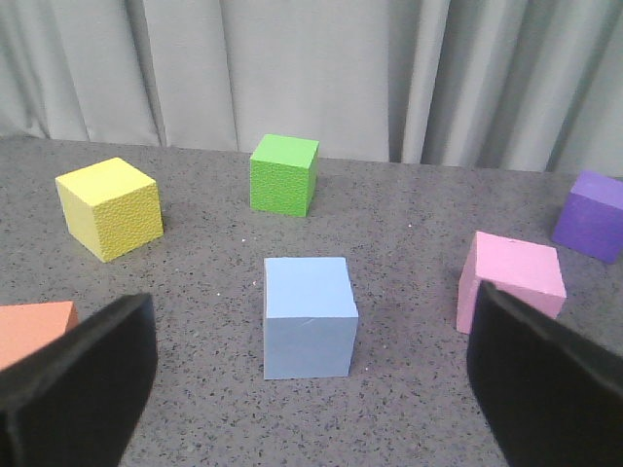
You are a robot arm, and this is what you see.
<question>If the blue block at (310,308) were moved to the other side of the light purple cube at (589,228), which way would it travel in the picture, left or right?</question>
<answer>right</answer>
<question>If someone pokes the left side of the blue block at (310,308) from the camera's perspective, does it slide closer or farther with respect to the light purple cube at (589,228)?</question>
<answer>closer</answer>
<question>Which side should I shove the yellow cube at (109,199) from, right or left, so it slides out of the frame across the more distant side edge?</question>
<answer>left</answer>
<question>Suppose a robot must pull the yellow cube at (109,199), not push it, so it ends up further off-centre in the image. Which side of the yellow cube at (109,199) should the gripper hold, right or left?</question>
<answer>left</answer>
<question>Turn the image a quarter turn counterclockwise. Which of the blue block at (310,308) or the yellow cube at (109,199) would then be further left?</question>
<answer>the yellow cube</answer>
